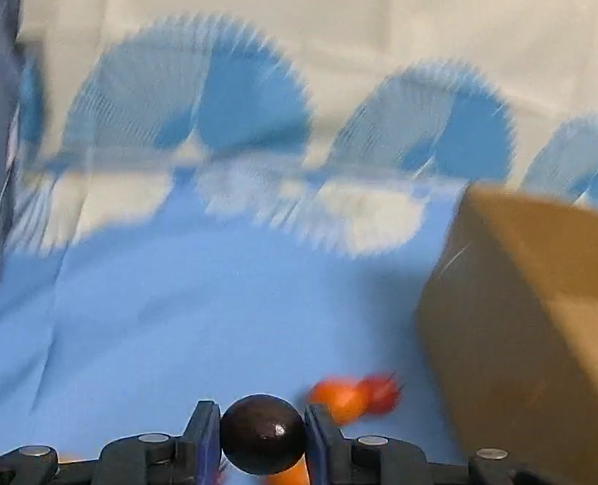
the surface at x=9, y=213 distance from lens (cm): 49
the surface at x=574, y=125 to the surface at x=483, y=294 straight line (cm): 47
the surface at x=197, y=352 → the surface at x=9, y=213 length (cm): 26
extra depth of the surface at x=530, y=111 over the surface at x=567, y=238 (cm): 23
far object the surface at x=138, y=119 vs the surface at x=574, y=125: surface at x=574, y=125
